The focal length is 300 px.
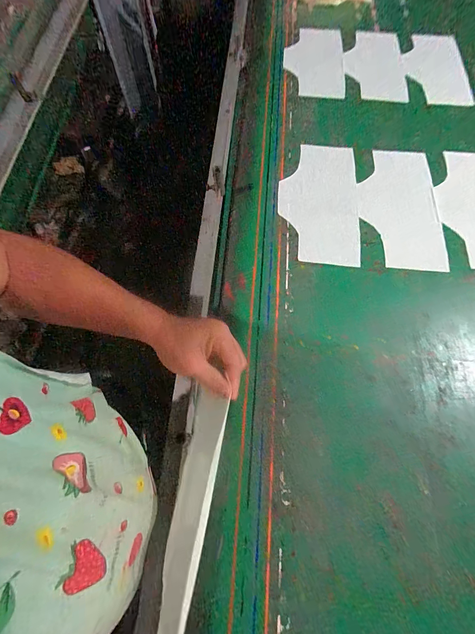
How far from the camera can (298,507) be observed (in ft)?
1.452

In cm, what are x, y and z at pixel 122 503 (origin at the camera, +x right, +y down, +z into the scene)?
(-12.1, 19.5, 32.0)

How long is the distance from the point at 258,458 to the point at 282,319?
235mm

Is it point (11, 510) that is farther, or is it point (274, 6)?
point (274, 6)

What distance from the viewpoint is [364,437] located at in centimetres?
48.0

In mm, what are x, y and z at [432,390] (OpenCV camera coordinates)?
(323, 122, 506)

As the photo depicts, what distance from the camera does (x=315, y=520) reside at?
0.440 metres

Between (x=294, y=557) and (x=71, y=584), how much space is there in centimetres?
29.0

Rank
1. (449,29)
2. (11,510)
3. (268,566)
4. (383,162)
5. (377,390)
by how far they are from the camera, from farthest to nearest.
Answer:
(449,29) > (383,162) > (377,390) > (268,566) > (11,510)

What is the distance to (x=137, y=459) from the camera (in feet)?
1.283

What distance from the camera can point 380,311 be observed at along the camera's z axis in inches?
22.09

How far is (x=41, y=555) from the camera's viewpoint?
0.242m

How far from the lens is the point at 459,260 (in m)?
0.613

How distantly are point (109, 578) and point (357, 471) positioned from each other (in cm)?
35.1

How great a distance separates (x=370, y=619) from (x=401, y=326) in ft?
1.393

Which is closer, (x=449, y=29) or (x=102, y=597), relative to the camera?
(x=102, y=597)

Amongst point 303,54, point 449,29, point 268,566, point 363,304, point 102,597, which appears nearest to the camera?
point 102,597

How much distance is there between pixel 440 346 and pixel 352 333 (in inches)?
5.95

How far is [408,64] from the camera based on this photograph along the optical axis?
0.980m

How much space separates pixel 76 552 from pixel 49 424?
11.3cm

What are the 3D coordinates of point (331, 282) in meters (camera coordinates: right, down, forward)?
(0.180, -0.066, 0.585)

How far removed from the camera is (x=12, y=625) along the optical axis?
0.727 ft

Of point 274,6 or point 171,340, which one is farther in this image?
point 274,6
